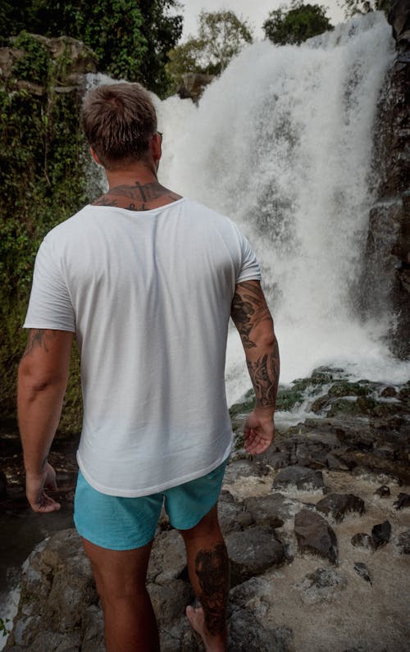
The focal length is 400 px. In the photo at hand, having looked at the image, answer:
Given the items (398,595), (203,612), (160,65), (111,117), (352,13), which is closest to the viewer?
(111,117)

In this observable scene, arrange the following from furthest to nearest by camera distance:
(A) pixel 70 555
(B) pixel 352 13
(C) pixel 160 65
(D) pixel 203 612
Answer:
(B) pixel 352 13
(C) pixel 160 65
(A) pixel 70 555
(D) pixel 203 612

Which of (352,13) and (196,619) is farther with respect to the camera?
(352,13)

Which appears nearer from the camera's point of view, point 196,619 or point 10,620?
point 196,619

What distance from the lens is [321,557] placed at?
236 cm

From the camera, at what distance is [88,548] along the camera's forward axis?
1330 mm

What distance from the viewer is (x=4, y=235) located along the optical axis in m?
7.58

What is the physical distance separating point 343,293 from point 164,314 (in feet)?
27.1

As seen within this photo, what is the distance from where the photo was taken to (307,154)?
898 centimetres

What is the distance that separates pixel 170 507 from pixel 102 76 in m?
9.29

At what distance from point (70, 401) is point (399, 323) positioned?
6.65 meters

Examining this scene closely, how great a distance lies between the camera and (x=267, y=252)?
29.6 ft

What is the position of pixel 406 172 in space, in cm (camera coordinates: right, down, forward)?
(402, -306, 802)

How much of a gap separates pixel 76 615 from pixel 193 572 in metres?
1.15

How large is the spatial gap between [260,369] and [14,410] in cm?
740

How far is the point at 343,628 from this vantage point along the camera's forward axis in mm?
1928

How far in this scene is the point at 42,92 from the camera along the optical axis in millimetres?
7746

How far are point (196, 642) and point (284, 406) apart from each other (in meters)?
3.90

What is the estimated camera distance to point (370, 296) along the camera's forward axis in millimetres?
8539

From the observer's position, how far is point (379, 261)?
327 inches

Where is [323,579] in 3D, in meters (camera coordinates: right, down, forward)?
(0.65, 1.38, 2.20)

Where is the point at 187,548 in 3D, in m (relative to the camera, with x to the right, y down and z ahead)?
(-0.07, 0.87, 1.57)

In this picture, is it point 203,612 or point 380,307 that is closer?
point 203,612
